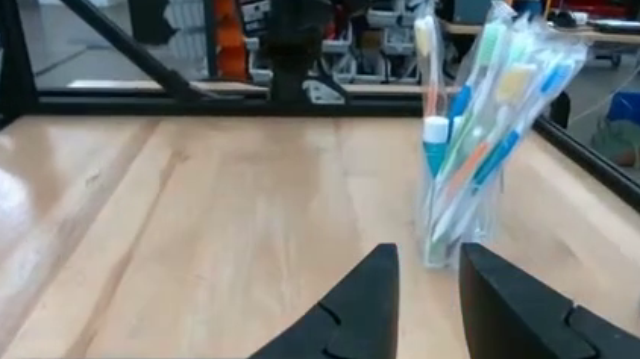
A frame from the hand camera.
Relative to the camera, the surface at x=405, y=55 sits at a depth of 231.9 cm.
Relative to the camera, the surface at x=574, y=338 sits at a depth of 6.0 cm.
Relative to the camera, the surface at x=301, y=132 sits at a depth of 67.9 cm.
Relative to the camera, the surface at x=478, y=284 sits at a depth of 8.6 cm.
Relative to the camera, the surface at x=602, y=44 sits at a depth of 218.9 cm.
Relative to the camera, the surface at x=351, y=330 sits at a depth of 6.6 cm.
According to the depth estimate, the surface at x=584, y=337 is 6.0 cm from the camera.
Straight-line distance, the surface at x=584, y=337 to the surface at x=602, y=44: 259.2 cm.
